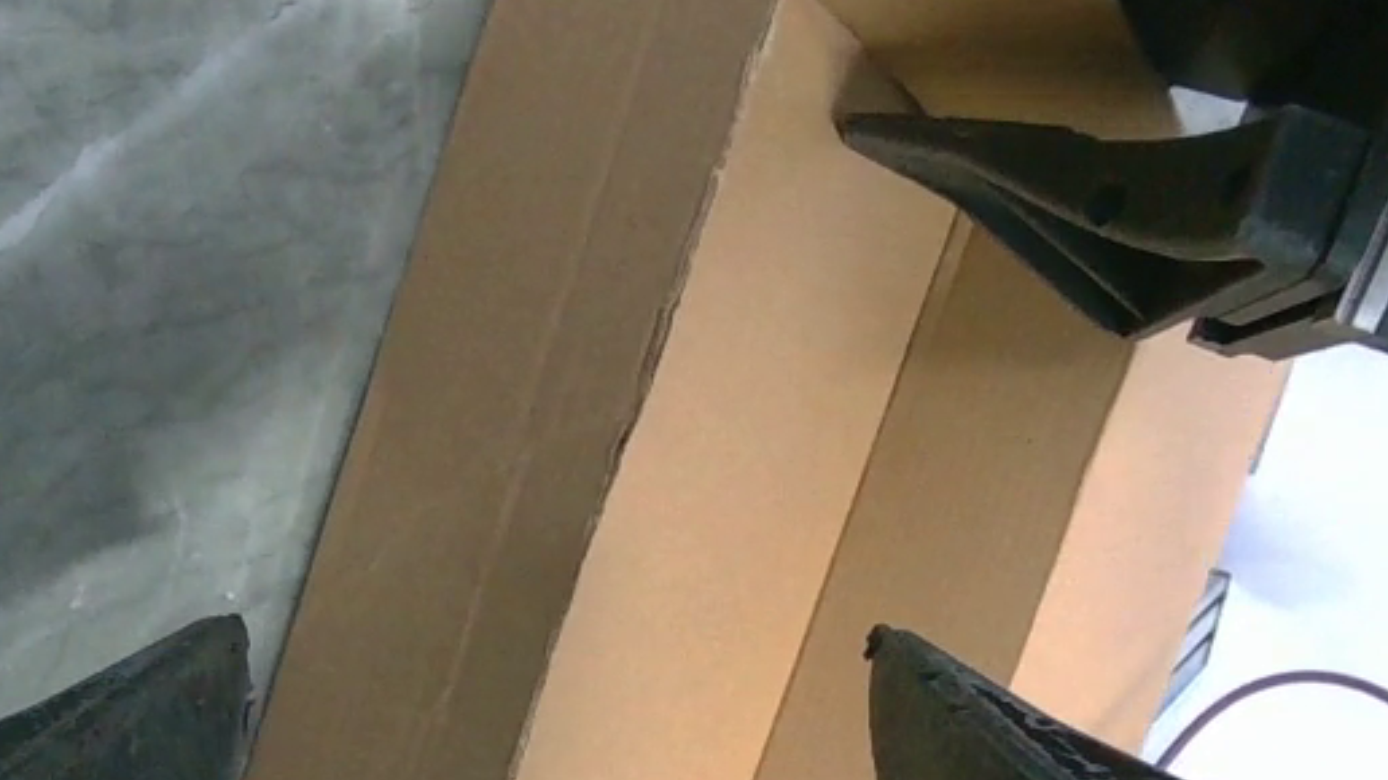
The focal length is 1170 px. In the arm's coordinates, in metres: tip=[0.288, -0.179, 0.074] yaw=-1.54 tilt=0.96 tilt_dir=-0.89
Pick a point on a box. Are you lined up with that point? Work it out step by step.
Box: pixel (751, 429)
Spot straight below the gripper: (274, 522)
Offset right in the image: about 0.129 m
Offset up in the image: about -0.012 m, ignoring height (the point only appears above the landing spot because of the viewpoint)
Image right, in the arm's axes = (cos(yaw), sin(yaw)) = (cos(-1.54), sin(-1.54)) = (0.031, -1.000)
Image up, in the arm's axes = (-sin(yaw), cos(yaw)) = (1.000, 0.031)
Move = offset right * image right + offset up * image up = 0.129 * (0.031, -1.000) + (-0.012) * (1.000, 0.031) = (-0.008, -0.129) m
Target = tip + move = (0.288, -0.179) + (-0.008, -0.129) = (0.280, -0.308) m
Length of the move = sqrt((-0.008)^2 + (-0.129)^2) = 0.129 m
Lined up (within 0.02 m)? 0.129 >= 0.02, so no
